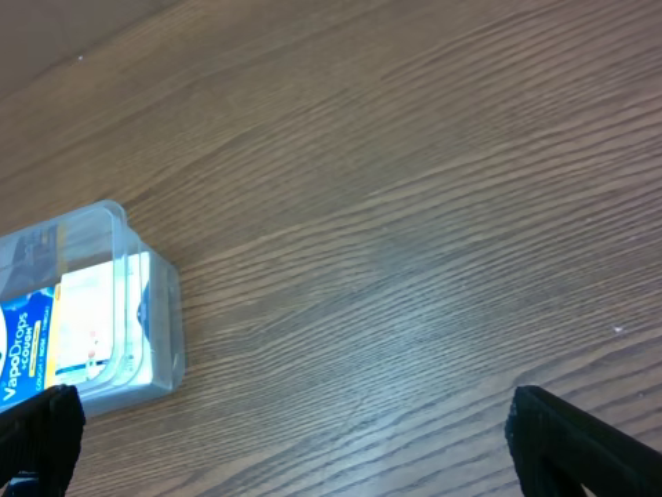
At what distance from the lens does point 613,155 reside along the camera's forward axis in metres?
0.34

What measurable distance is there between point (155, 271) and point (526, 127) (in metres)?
0.32

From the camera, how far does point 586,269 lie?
0.32 m

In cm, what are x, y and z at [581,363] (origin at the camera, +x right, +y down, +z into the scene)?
(15.5, 7.2, 29.3)

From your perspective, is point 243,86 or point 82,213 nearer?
point 82,213

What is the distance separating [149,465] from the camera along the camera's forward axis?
0.32 meters

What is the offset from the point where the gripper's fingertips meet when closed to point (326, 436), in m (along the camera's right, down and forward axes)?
(0.006, 0.094, 0.212)

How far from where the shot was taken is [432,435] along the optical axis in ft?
0.96

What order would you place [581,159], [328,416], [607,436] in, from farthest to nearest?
[581,159], [328,416], [607,436]

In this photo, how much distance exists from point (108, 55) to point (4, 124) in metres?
0.16

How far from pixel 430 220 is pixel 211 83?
0.936 ft

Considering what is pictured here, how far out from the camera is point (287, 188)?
39.7cm

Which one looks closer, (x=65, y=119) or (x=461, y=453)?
(x=461, y=453)

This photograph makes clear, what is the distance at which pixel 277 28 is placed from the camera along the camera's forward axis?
1.588ft

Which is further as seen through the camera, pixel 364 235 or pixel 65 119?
pixel 65 119

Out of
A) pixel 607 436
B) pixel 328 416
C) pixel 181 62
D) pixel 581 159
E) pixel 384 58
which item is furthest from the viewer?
pixel 181 62

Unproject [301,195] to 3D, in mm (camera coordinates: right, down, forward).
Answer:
(-27, -46, 390)

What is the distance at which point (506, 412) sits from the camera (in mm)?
290

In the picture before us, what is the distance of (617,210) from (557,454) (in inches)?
11.72

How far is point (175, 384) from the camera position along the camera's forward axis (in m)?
0.34

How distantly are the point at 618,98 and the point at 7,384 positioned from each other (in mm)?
530

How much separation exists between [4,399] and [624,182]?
19.46 inches

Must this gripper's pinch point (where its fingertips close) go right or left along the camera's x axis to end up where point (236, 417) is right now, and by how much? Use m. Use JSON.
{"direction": "left", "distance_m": 0.061}

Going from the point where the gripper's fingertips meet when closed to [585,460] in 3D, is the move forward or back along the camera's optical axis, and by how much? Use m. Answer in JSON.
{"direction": "back", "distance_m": 0.021}

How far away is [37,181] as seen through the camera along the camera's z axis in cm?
47.9

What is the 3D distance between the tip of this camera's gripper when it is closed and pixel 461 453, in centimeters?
23.1

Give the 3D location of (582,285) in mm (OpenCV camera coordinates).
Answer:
(165, 24, 311)
